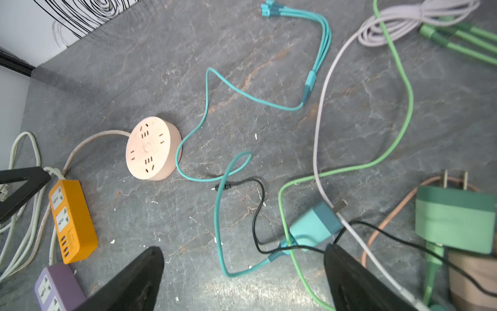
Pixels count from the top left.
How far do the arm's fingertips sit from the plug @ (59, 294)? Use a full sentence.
The Euclidean distance from the gripper fingertips to the plug @ (59, 294) is 0.427 meters.
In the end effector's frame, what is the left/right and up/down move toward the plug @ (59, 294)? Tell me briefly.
The gripper should go 0.322 meters left and 0.257 meters down.
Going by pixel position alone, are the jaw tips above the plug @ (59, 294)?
Yes.
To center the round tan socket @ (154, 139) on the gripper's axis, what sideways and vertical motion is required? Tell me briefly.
It's 0.143 meters left and 0.022 meters down.
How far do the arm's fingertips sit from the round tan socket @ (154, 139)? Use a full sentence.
The Euclidean distance from the gripper fingertips to the round tan socket @ (154, 139) is 0.252 meters.
